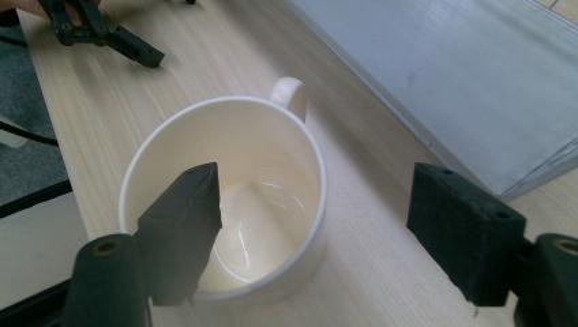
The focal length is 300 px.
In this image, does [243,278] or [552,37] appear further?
[552,37]

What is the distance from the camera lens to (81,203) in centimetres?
21.6

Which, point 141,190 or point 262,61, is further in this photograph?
point 262,61

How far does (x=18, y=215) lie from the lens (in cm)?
31.5

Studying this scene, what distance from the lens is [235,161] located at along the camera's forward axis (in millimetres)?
180

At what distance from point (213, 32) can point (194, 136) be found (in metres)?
0.180

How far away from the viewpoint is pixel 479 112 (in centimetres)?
20.3

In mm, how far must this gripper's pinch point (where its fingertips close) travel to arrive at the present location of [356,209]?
96

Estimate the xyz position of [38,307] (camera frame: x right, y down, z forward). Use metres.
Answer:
(-0.228, 0.132, 0.269)

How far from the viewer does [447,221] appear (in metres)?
0.081

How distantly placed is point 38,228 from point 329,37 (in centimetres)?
34.3

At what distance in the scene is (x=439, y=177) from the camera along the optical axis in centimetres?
8.6

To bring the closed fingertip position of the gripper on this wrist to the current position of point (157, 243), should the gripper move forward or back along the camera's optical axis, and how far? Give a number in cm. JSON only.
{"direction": "back", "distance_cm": 4.5}

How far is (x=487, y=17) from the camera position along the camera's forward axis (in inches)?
9.44

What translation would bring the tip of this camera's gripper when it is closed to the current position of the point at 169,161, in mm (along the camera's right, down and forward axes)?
(-65, -7, 27)

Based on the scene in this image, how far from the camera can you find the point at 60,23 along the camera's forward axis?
218mm

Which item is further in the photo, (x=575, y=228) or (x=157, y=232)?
(x=575, y=228)

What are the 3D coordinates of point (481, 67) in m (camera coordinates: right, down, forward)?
(0.144, -0.071, 0.219)

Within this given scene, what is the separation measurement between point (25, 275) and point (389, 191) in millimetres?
342

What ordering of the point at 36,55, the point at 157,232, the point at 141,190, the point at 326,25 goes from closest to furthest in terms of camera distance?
1. the point at 157,232
2. the point at 141,190
3. the point at 326,25
4. the point at 36,55

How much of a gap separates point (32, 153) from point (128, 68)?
1.045m

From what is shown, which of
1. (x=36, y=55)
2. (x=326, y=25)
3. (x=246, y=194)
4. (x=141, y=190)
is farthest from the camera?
(x=36, y=55)

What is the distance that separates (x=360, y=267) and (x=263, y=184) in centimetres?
8.3

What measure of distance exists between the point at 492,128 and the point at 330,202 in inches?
4.70

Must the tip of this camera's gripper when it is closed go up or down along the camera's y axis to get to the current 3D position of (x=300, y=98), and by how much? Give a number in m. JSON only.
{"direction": "up", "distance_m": 0.039}

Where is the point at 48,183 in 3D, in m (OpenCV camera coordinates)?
(-0.784, 0.066, 0.960)

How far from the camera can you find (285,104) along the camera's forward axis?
0.460ft
